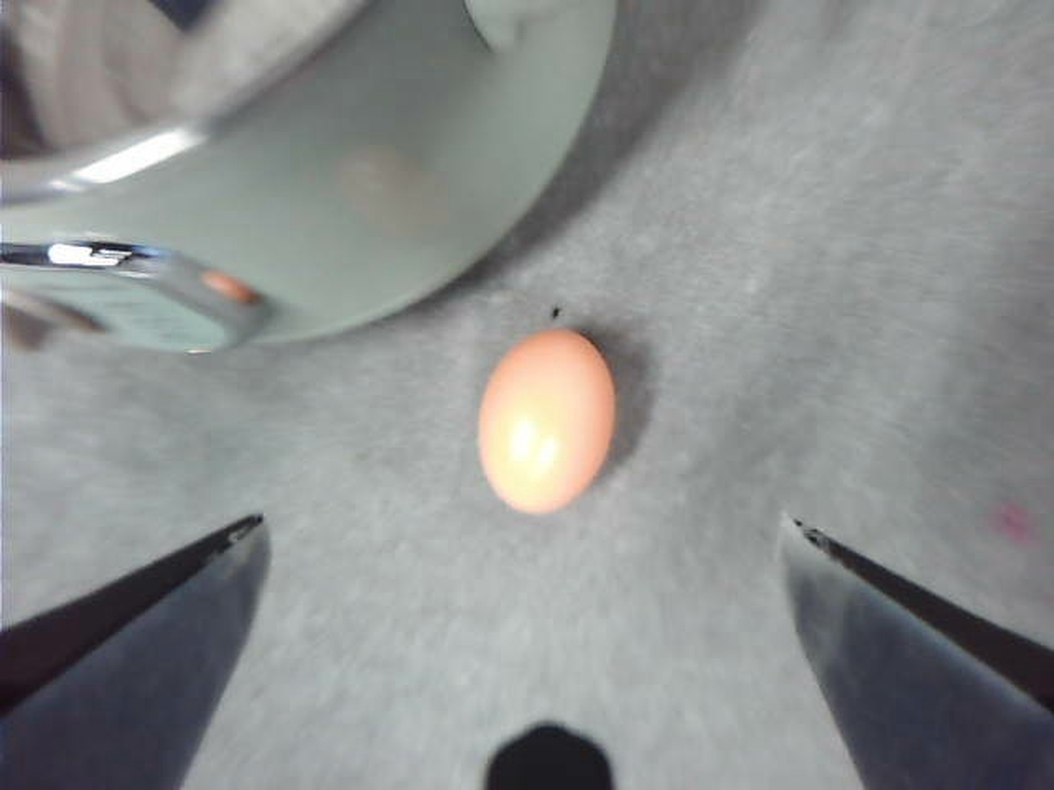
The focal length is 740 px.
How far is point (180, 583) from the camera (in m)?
0.100
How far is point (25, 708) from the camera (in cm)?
7.3
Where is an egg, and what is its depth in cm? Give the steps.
Position in the image: (547, 410)
Opposite edges: (546, 331), (546, 511)
Apparent span = 511 - 331 = 180 px
True span ≈ 5.7 cm
Depth = focal length · true span / apparent span = 740 · 5.7 / 180 = 23.4 cm
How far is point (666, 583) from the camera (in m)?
0.243
